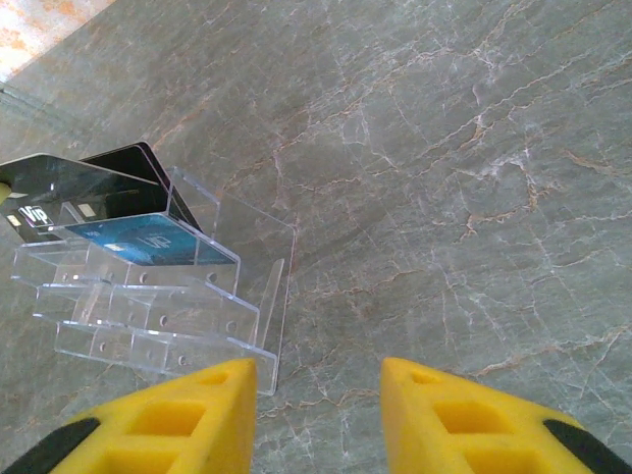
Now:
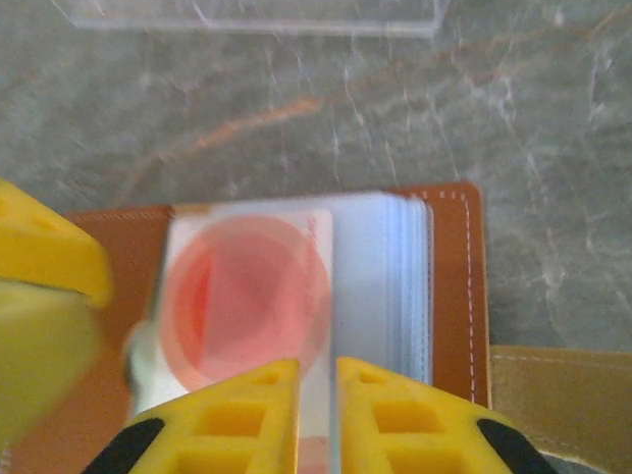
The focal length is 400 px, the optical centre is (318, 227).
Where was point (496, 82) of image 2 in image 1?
[304, 432]
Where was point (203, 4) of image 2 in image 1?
[161, 354]
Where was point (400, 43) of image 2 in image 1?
[260, 400]
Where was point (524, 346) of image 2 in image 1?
out of view
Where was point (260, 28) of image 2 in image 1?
hidden
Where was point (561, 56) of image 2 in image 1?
[328, 418]
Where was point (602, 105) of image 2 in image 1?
[347, 452]
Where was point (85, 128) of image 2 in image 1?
hidden
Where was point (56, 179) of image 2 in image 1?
out of view
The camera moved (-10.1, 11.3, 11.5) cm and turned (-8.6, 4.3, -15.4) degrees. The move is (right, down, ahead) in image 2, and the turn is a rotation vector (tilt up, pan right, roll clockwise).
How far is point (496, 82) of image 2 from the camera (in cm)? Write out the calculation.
In image 1: (304, 432)
Lens distortion: small
With the camera's turn undone = (304, 432) rotated by (8.6, -4.3, 15.4) degrees = (232, 349)
Shift in y = 349 - 82 = 267 px
Pixels from centre = 349 - 227 = 122 px
Depth = (focal length * move down - pixels from centre * move ahead) / shift = (400 * 11.3 - 122 * 11.5) / 267 = (4520 - 1403) / 267 = 3117 / 267 = 11.7 cm
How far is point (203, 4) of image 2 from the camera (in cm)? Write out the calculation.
In image 1: (161, 354)
Lens distortion: small
With the camera's turn undone = (161, 354) rotated by (8.6, -4.3, 15.4) degrees = (110, 244)
Shift in y = 244 - 4 = 240 px
Pixels from centre = 244 - 227 = 17 px
Depth = (focal length * move down - pixels from centre * move ahead) / shift = (400 * 11.3 - 17 * 11.5) / 240 = (4520 - 195.5) / 240 = 4324.5 / 240 = 18.0 cm
